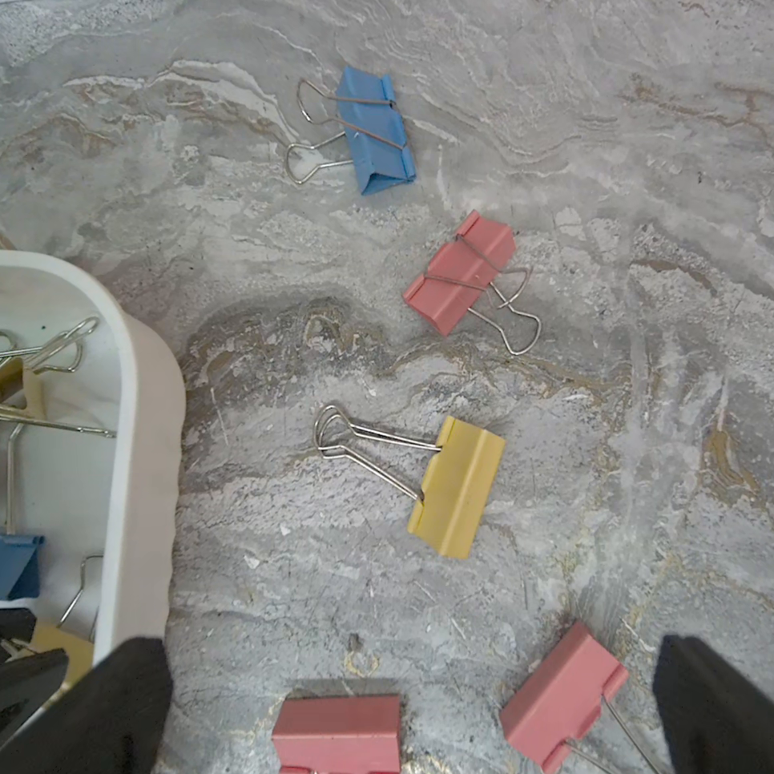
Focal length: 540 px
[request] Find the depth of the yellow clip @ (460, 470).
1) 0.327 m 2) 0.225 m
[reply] 2)
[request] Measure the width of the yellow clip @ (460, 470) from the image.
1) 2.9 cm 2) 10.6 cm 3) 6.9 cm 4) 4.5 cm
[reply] 1)
